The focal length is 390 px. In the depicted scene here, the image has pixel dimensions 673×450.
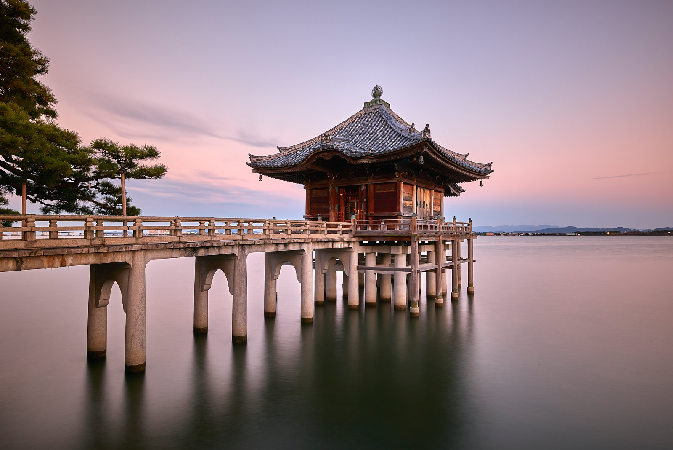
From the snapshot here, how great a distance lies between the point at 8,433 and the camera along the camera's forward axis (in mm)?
9172

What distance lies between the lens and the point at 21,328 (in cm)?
1952

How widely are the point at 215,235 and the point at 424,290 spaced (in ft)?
66.1

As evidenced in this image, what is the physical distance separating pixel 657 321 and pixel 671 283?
77.4ft

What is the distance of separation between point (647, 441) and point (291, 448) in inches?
343

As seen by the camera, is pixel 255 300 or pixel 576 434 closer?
pixel 576 434

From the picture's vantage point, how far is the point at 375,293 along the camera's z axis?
901 inches

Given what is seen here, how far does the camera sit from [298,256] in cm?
1828

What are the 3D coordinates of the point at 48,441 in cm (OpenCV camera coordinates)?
(-673, 504, 903)

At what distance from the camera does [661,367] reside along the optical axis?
48.6ft

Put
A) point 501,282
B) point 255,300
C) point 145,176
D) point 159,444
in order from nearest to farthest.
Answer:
point 159,444, point 145,176, point 255,300, point 501,282

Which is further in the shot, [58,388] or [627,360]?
[627,360]

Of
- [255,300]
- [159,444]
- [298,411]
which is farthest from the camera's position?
[255,300]

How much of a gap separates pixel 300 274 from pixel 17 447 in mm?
11372

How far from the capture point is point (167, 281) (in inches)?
1651

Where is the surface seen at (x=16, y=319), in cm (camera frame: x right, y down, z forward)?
(-1772, 523, 2145)

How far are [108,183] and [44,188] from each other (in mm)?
2898

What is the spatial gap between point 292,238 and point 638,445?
41.6ft

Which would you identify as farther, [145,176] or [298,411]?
[145,176]

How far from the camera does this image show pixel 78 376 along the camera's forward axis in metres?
12.7

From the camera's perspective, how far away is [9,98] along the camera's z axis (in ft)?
54.3

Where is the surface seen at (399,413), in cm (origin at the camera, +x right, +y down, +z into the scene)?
(172, 517, 1060)

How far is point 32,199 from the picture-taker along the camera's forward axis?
18219 mm
